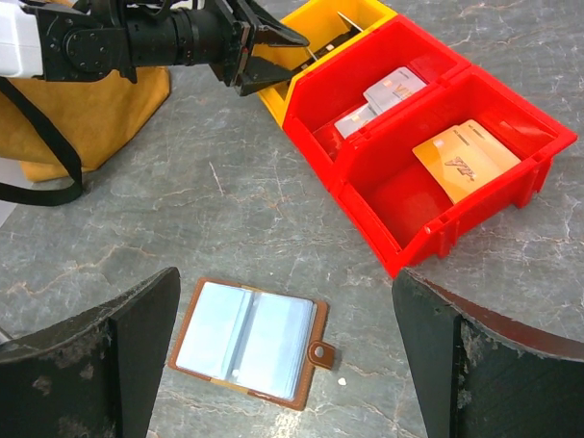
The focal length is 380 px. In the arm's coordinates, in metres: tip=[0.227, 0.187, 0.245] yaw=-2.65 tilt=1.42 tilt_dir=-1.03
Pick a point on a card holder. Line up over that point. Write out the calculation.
Card holder: pixel (249, 341)
Going straight down, the gripper lands at: (372, 372)
Gap right in the picture ≈ -0.119 m
Gap up in the picture ≈ 0.039 m
Picture right, in the arm's axes = (cos(yaw), sin(yaw)) = (cos(-2.65), sin(-2.65)) = (-0.882, -0.472)
Picture up, in the arm's axes = (-sin(yaw), cos(yaw)) = (0.472, -0.882)
Move = gap right · picture right + gap up · picture up = -0.119 · (-0.882, -0.472) + 0.039 · (0.472, -0.882) = (0.123, 0.022) m
Target = tip + move = (0.227, 0.187) + (0.123, 0.022) = (0.350, 0.209) m
Distance to move = √(0.123² + 0.022²) = 0.125 m
Lined up before moving (within 0.02 m)? 0.125 ≥ 0.02, so no
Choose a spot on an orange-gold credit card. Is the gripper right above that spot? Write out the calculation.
Orange-gold credit card: pixel (499, 154)
Going straight down, the gripper lands at: (372, 372)
Gap right in the picture ≈ 0.151 m
Gap up in the picture ≈ 0.185 m
Picture right, in the arm's axes = (cos(yaw), sin(yaw)) = (cos(-2.65), sin(-2.65)) = (-0.882, -0.472)
Picture up, in the arm's axes = (-sin(yaw), cos(yaw)) = (0.472, -0.882)
Move = gap right · picture right + gap up · picture up = 0.151 · (-0.882, -0.472) + 0.185 · (0.472, -0.882) = (-0.046, -0.234) m
Target = tip + move = (0.227, 0.187) + (-0.046, -0.234) = (0.181, -0.047) m
Distance to move = √((-0.046)² + (-0.234)²) = 0.238 m
Lined up (within 0.02 m)? 0.238 ≥ 0.02, so no
